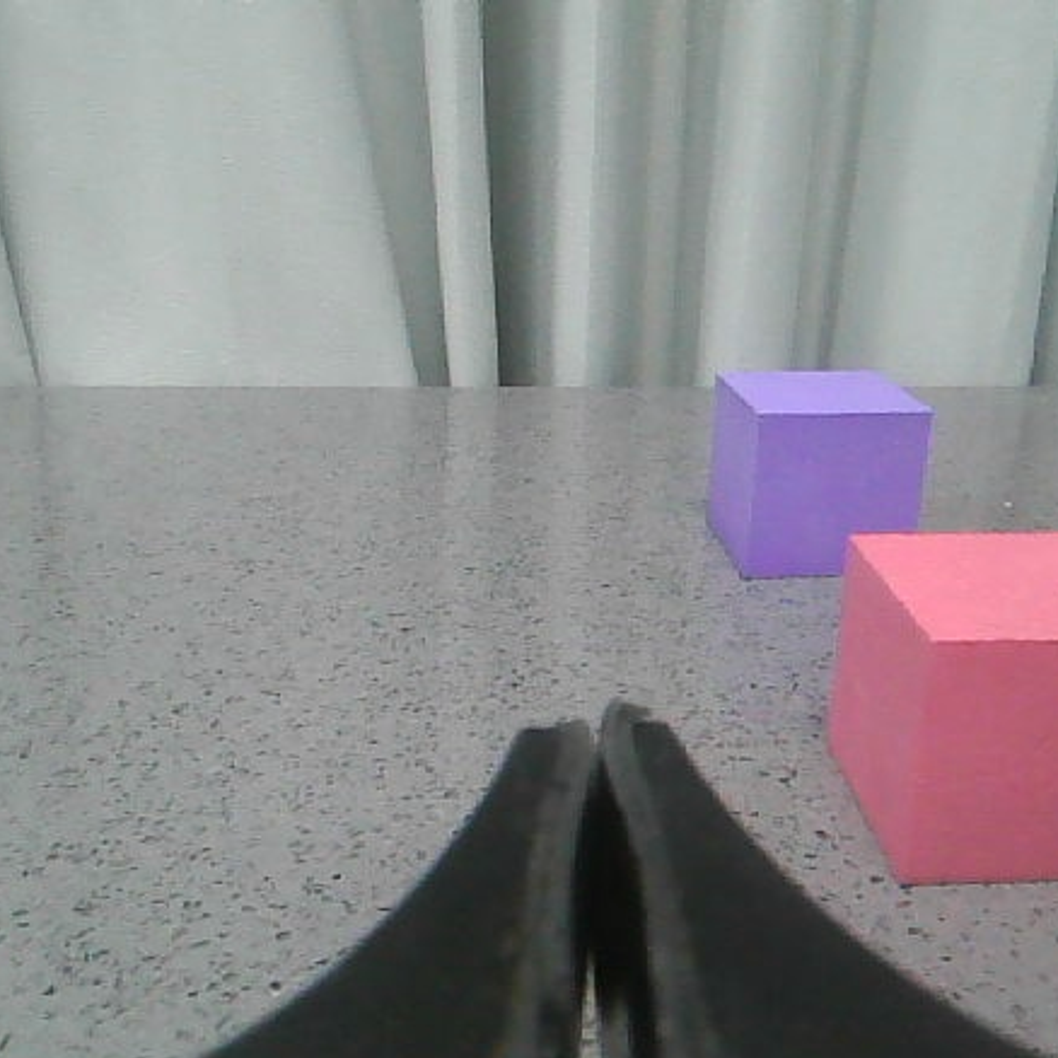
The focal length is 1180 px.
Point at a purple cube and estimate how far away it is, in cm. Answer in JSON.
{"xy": [817, 467], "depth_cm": 40.0}
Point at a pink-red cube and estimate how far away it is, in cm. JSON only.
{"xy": [1018, 701], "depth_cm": 24.3}
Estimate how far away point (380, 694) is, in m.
0.330
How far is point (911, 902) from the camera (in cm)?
25.2
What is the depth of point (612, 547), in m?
0.438
